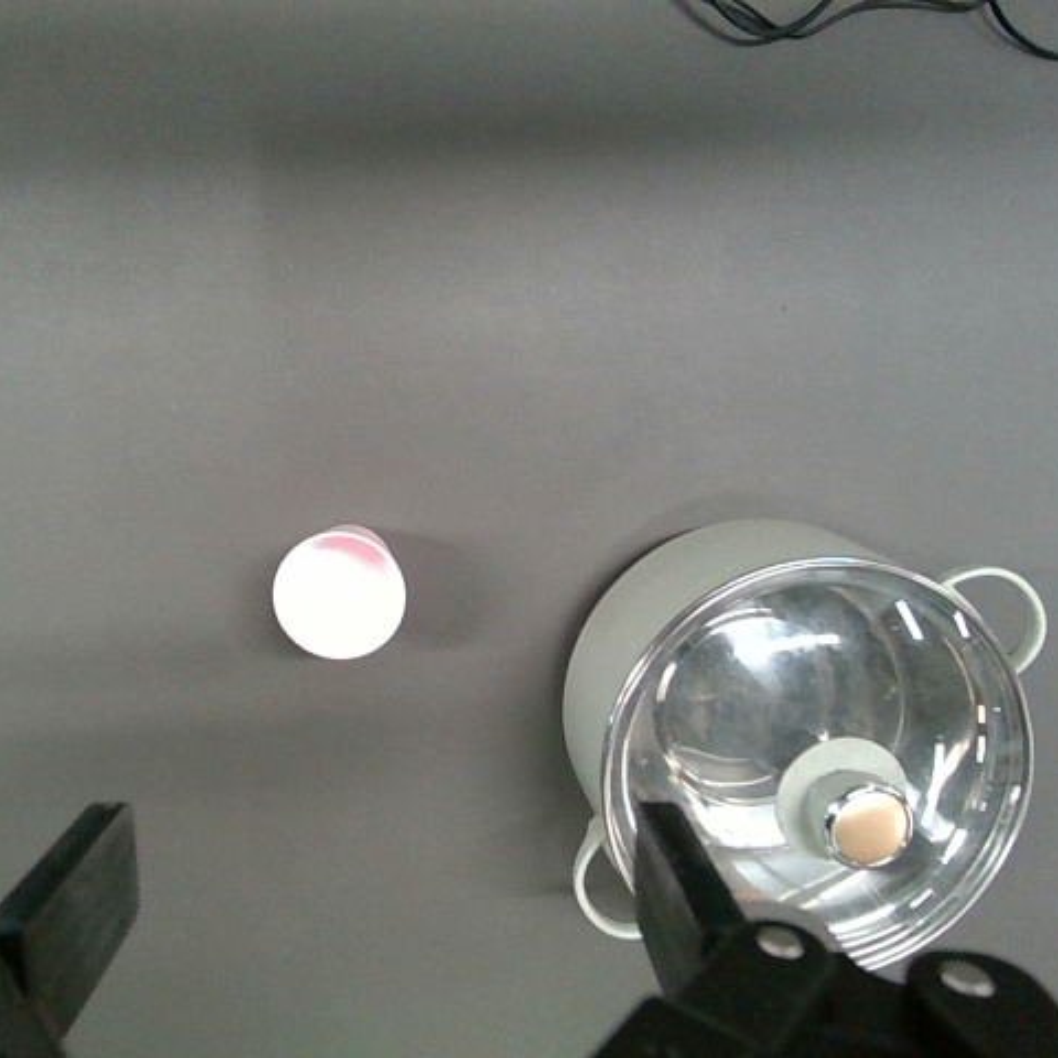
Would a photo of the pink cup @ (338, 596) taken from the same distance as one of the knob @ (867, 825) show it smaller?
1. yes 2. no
2
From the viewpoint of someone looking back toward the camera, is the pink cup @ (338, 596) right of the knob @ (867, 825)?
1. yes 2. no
1
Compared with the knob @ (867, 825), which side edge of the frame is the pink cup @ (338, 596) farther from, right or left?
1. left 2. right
2
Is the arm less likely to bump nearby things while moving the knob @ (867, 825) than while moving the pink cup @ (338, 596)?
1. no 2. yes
2
